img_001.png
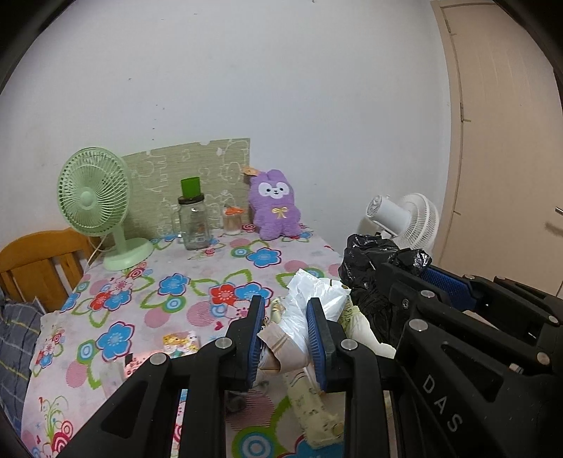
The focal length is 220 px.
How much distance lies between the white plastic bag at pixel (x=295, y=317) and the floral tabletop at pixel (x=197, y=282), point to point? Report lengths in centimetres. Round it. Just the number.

36

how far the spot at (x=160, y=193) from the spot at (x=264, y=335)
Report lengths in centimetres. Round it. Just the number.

65

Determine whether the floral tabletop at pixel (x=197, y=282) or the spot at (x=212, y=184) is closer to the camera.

floral tabletop at pixel (x=197, y=282)

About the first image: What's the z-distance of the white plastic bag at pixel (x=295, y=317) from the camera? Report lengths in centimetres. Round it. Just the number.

12

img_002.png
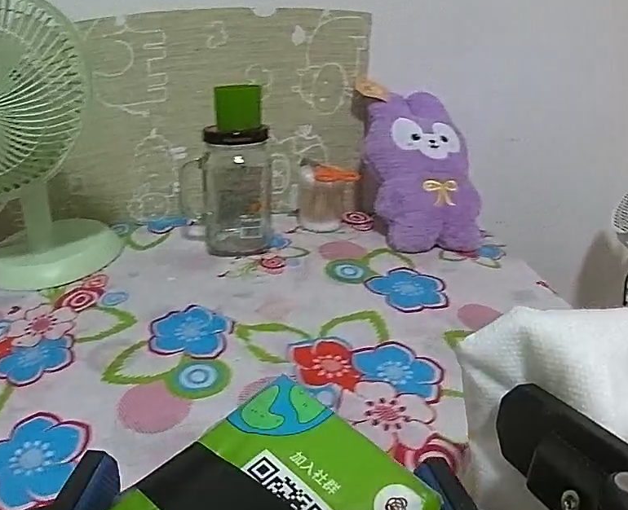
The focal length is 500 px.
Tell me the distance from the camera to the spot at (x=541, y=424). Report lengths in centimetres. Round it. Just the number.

9

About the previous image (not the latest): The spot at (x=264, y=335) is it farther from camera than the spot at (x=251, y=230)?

nope

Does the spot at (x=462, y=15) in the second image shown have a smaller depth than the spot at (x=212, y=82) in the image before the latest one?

nope

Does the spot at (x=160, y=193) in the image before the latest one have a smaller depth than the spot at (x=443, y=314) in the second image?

nope

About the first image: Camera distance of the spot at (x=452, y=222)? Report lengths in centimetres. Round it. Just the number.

92

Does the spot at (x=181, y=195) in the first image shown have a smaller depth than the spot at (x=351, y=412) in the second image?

nope

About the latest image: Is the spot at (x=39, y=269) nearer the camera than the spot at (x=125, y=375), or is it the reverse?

spot at (x=125, y=375)

